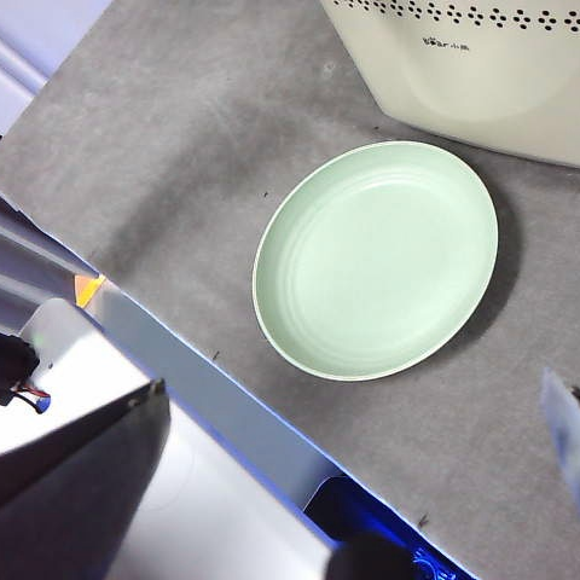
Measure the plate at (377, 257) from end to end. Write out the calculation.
True size ≈ 19.7 cm
Endpoints: (281, 355), (469, 167)
Size in the image = sqrt((469 - 281)^2 + (355 - 167)^2) = 266 px
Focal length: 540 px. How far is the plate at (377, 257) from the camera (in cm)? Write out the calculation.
Distance from the camera = focal length * true size / size in the image = 540 * 19.7 / 266 = 40.0 cm
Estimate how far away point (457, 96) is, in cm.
37.1
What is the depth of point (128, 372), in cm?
49.2
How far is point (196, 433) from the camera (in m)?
0.44
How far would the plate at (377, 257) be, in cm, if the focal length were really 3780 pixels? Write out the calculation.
Distance from the camera = focal length * true size / size in the image = 3780 * 19.7 / 266 = 279.9 cm
